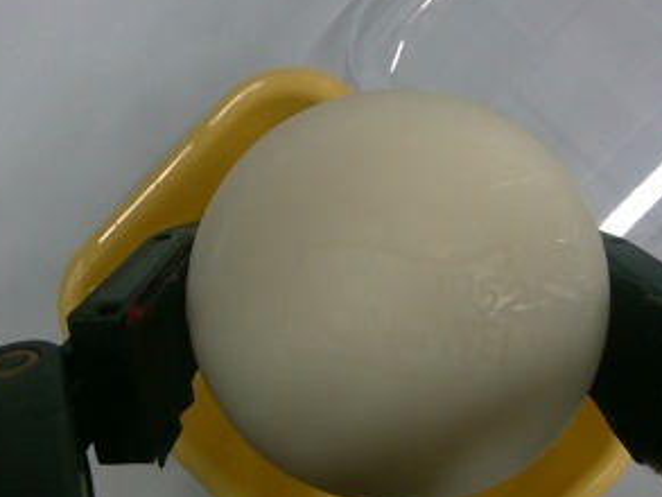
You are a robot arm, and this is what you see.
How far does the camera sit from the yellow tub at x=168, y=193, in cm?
11.6 cm
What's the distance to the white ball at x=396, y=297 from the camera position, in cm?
6.7 cm
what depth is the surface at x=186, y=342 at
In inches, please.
3.3 in
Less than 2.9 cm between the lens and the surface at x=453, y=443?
no
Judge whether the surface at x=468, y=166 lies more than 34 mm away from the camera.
yes
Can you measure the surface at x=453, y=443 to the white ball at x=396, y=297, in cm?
2.3 cm
